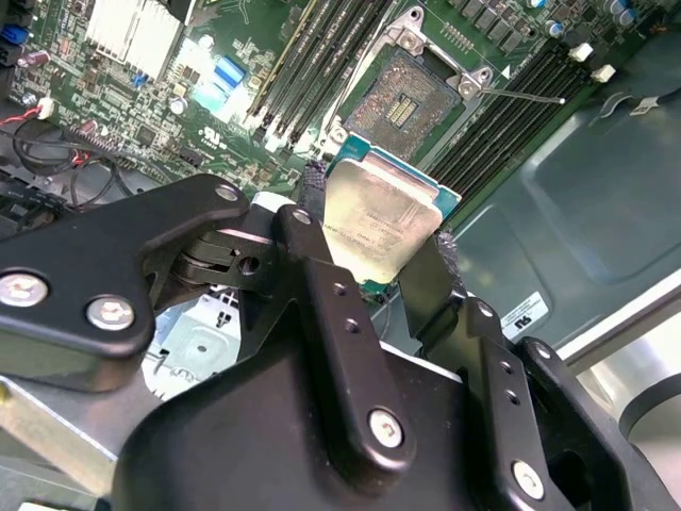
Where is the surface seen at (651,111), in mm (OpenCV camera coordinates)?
(166, -75, 221)

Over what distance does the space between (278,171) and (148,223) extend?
224 mm

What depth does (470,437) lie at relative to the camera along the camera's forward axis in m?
0.078

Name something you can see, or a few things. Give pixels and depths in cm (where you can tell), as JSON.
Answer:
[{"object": "cpu", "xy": [379, 218], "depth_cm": 14.6}, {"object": "thin wire lever", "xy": [521, 96]}]

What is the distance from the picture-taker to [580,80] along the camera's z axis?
25.3cm

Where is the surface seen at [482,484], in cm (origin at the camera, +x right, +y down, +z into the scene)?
(2.3, 3.7, 6.7)

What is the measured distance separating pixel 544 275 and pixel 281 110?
7.31 inches

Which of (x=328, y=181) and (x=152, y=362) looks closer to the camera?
(x=328, y=181)

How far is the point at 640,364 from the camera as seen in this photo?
320 mm

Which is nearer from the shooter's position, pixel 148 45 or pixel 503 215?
pixel 148 45

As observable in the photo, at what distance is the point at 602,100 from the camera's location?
0.836 feet

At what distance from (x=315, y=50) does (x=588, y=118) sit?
6.87 inches

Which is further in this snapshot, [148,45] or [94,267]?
[148,45]

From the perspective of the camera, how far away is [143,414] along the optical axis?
62 mm

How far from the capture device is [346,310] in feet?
0.269

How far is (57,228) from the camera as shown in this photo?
70mm

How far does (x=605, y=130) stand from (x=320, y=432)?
0.260 m

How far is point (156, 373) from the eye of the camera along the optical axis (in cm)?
30.4
